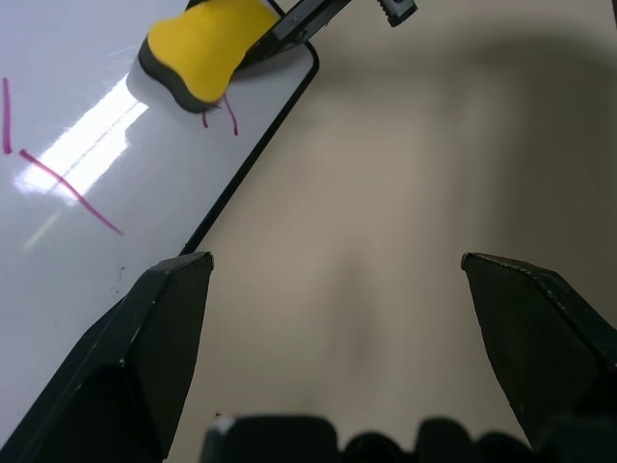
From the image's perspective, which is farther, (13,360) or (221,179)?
(221,179)

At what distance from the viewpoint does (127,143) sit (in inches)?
6.12

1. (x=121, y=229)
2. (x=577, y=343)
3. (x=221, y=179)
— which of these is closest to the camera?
(x=577, y=343)

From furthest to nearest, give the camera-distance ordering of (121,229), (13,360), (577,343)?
(121,229), (13,360), (577,343)

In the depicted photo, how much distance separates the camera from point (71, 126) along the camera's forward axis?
145mm

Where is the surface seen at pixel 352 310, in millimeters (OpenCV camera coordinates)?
(19, 34, 168)

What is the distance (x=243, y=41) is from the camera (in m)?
0.184

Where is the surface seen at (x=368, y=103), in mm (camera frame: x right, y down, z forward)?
(36, -78, 229)

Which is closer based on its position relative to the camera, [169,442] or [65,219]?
[169,442]

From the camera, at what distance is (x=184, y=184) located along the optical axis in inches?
6.53

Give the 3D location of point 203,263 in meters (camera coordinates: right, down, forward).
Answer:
(-0.027, 0.008, 0.098)

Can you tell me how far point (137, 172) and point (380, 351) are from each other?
0.126m

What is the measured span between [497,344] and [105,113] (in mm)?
161

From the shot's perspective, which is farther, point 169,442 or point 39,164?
point 39,164

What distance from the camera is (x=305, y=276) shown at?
0.170 meters

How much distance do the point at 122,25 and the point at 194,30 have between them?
0.105 feet

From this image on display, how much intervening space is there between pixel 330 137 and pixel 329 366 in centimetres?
12.2

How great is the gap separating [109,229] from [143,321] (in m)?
0.094

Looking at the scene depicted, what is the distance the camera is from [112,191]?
0.483 feet

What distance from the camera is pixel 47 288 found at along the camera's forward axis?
127 millimetres

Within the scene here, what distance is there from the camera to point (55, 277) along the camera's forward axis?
129 millimetres

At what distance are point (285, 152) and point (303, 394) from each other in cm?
11.9

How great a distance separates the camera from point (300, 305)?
0.162 metres
